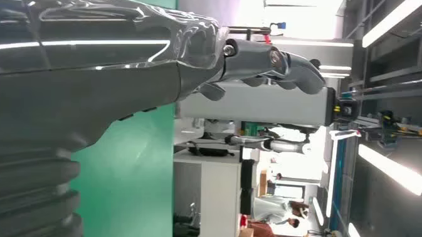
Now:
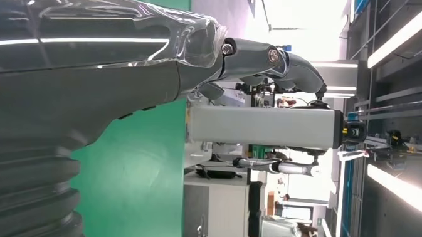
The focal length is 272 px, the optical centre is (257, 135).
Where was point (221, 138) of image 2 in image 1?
[214, 114]
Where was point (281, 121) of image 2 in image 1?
[273, 98]
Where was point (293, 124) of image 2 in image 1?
[285, 101]
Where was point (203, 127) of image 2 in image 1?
[194, 104]
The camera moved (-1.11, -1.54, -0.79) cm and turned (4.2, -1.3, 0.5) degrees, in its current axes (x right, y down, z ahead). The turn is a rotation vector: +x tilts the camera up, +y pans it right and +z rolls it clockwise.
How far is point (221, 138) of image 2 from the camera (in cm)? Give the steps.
In image 1: (214, 114)
Lens distortion: small
Corrected for the turn = (214, 114) rotated by (-4.2, 1.3, -0.5) degrees = (220, 134)
Shift in y = 134 - 138 = -4 px, too small to triangulate
Depth ≈ 158.2 cm
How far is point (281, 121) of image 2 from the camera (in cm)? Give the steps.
In image 1: (273, 98)
Lens distortion: small
Corrected for the turn = (273, 98) rotated by (-4.2, 1.3, -0.5) degrees = (279, 118)
Shift in y = 118 - 121 = -3 px, too small to triangulate
Depth ≈ 156.6 cm
